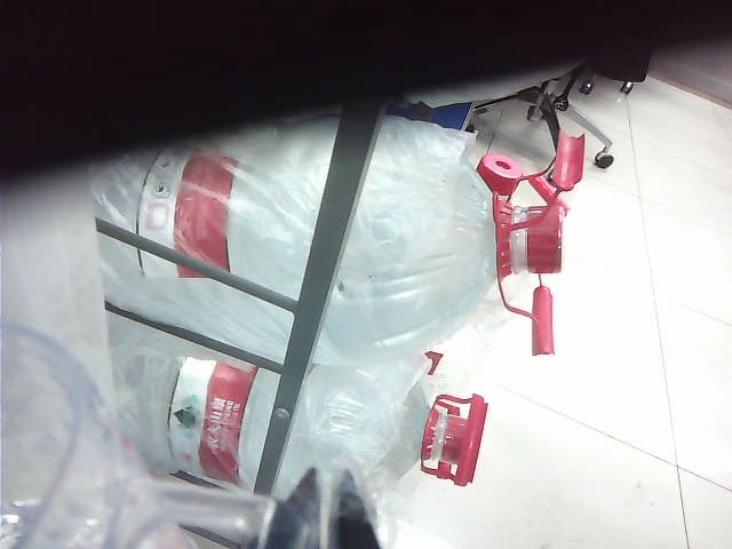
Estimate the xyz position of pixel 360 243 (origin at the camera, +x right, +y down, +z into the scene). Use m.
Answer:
(-0.011, -0.024, 0.382)

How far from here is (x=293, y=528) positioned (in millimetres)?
80

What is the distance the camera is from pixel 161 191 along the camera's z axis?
0.44m

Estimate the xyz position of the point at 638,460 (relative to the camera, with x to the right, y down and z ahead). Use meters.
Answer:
(0.473, 0.332, 0.939)

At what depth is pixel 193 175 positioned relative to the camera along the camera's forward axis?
43.0 cm

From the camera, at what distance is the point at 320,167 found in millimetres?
398

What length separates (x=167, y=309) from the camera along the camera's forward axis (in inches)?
17.64

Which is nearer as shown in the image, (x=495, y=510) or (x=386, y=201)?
(x=386, y=201)

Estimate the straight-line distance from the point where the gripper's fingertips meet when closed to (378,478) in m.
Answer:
0.54

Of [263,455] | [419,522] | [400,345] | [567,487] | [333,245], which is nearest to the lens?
[333,245]

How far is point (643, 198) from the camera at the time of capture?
1.64 meters

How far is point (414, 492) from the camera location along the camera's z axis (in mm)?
799

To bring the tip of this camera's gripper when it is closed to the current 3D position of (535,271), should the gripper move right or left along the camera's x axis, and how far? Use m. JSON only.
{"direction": "right", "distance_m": 0.144}

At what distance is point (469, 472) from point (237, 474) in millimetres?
259

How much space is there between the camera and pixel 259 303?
412 millimetres

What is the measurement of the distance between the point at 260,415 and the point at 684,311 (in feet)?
3.73

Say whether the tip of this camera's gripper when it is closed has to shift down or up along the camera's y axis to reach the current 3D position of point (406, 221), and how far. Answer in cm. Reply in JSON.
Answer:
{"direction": "up", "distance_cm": 7.9}

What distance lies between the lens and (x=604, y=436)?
958 millimetres

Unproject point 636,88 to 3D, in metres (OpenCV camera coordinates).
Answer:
(1.177, -0.846, 2.357)

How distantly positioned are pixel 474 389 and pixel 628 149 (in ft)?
4.42

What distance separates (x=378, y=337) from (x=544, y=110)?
1.38 metres

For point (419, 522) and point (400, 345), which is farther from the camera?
point (419, 522)

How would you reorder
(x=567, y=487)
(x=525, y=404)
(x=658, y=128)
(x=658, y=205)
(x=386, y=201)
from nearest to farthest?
(x=386, y=201), (x=567, y=487), (x=525, y=404), (x=658, y=205), (x=658, y=128)

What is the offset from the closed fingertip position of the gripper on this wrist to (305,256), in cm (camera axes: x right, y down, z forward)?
(-4.2, -5.2, 28.4)

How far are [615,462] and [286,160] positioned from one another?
0.83 meters

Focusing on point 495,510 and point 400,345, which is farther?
point 495,510

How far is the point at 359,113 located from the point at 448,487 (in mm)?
705
